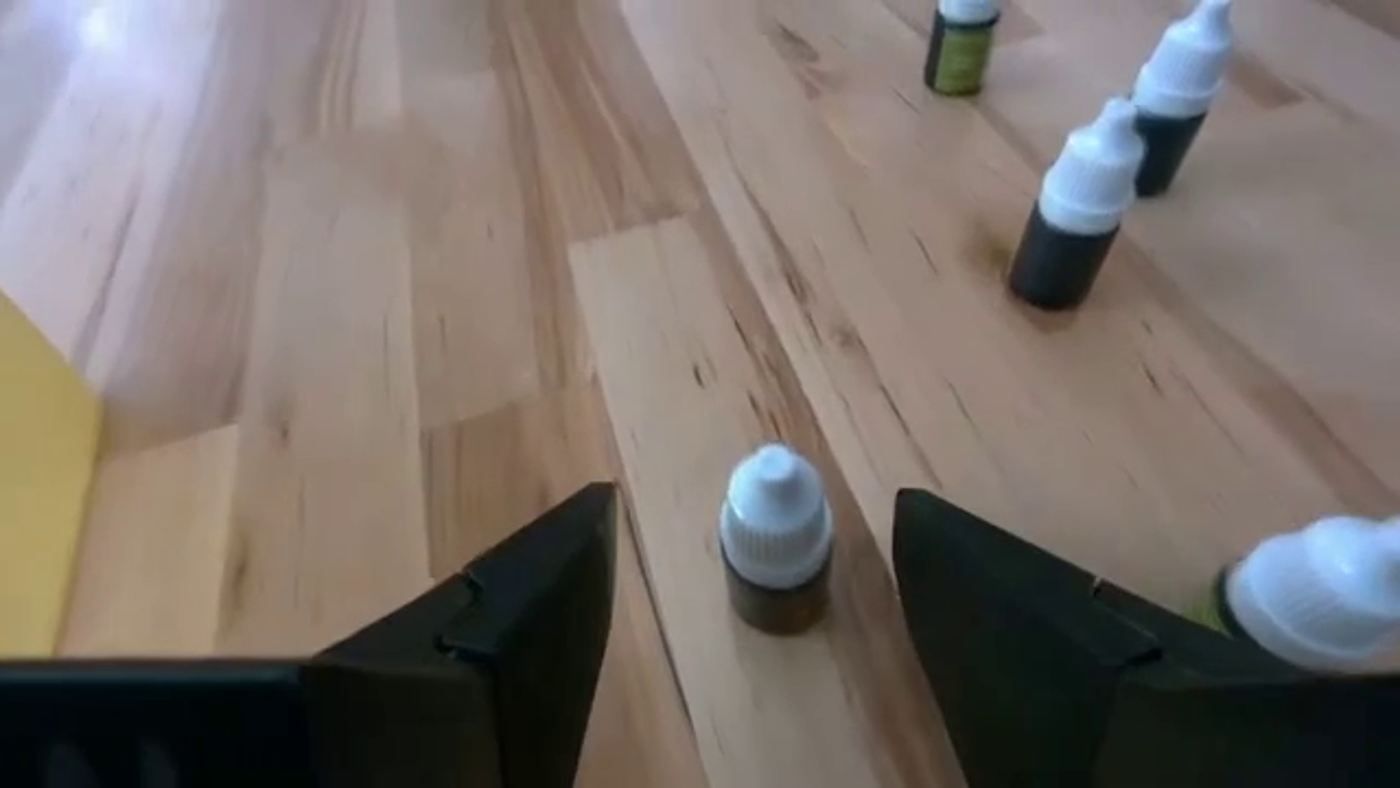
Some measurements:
If a reach ended at the white cap at <775, 515> instead of the small dark white-capped dropper bottle at <1086, 189>, which way must the arm go to fix it, right or left?

Right.

Horizontally in the camera view, the space between the white cap at <775, 515> and the small dark white-capped dropper bottle at <1086, 189> lies on which side of the white cap at <775, 515>, left or right?

Right.

